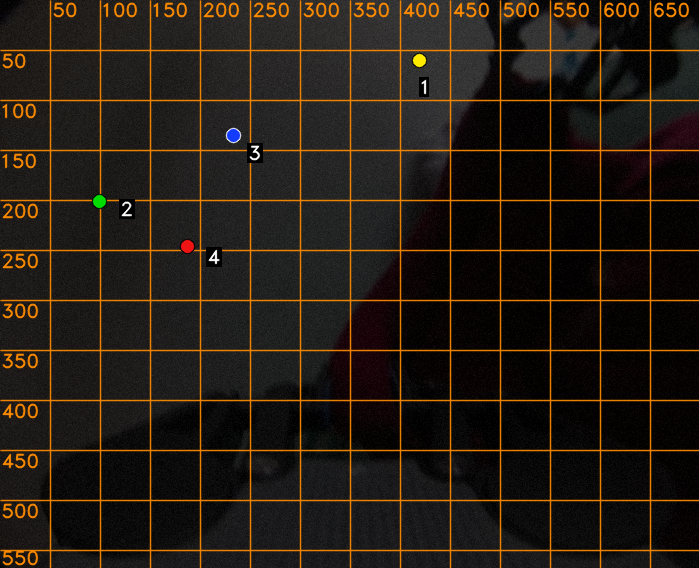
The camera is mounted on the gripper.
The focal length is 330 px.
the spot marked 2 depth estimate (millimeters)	426
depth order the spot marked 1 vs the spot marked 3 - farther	spot marked 1
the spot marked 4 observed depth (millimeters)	489
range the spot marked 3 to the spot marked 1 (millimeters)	445
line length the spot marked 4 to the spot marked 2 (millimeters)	203
